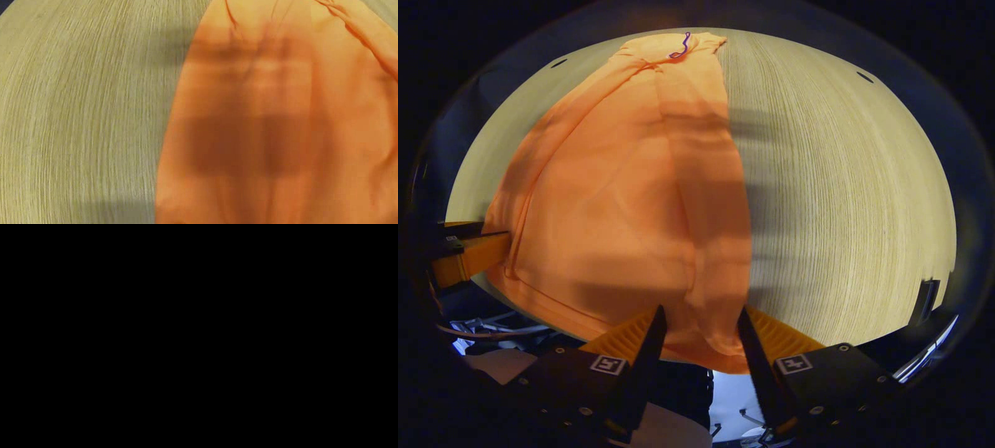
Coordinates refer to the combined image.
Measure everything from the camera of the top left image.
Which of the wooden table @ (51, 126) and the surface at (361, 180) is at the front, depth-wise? The surface at (361, 180).
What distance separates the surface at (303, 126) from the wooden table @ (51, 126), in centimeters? Around 21.5 centimeters.
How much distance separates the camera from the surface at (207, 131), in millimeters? Around 172 millimeters.
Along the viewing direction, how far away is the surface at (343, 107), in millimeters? Around 174 millimeters.
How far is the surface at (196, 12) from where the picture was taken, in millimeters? Around 224 millimeters.
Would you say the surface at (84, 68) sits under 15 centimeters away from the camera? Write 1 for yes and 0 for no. 0
